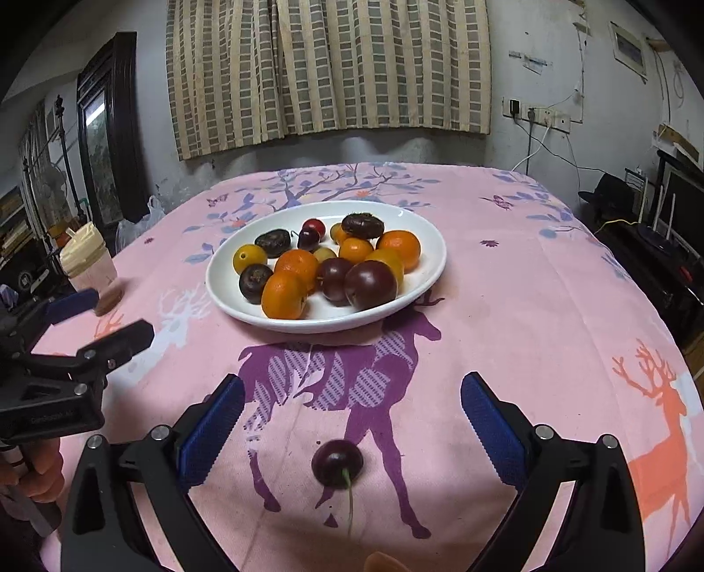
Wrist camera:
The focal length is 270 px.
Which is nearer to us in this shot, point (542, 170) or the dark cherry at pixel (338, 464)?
dark cherry at pixel (338, 464)
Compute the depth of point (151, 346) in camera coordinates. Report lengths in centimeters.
21.9
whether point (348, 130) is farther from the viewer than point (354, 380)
Yes
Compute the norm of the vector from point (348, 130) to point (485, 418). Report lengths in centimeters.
114.4
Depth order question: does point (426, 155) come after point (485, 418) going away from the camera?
Yes
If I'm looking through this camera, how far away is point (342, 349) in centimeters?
20.7
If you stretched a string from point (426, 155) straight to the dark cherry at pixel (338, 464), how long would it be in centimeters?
112.7
